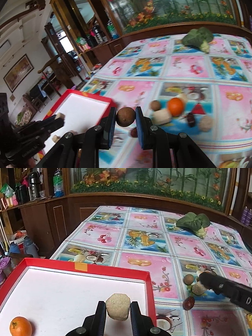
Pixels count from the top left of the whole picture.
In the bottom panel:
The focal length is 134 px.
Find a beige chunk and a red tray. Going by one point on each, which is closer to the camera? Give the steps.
Beige chunk: pixel (118, 307), depth ≈ 11.6 cm
Red tray: pixel (84, 268), depth ≈ 24.1 cm
Comparison: 11.6 < 24.1
Answer: beige chunk
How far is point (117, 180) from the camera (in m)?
1.11
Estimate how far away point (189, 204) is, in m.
1.08
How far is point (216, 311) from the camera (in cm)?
19.8
